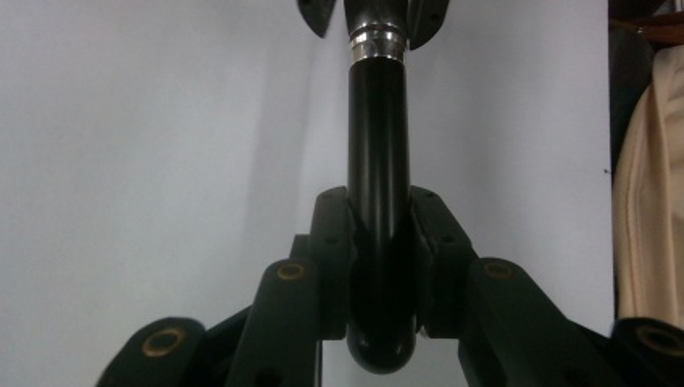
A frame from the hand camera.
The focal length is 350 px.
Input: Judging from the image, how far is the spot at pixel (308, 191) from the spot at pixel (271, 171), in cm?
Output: Approximately 1.7 centimeters
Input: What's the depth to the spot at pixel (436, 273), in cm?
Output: Approximately 7.2 centimeters
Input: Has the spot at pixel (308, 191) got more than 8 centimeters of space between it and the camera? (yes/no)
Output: Yes
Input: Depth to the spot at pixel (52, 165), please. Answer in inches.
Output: Approximately 5.4 inches
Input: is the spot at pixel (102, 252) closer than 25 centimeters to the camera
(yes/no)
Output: Yes
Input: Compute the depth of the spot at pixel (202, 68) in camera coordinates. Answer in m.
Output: Approximately 0.153 meters
